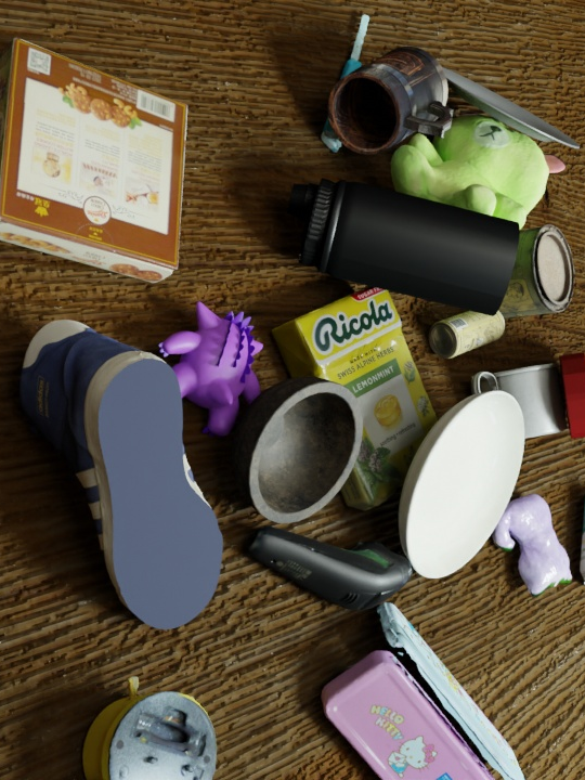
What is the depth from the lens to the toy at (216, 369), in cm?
78.3
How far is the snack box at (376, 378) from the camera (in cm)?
88.9
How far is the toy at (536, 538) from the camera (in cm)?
100.4
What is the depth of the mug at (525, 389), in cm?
99.0
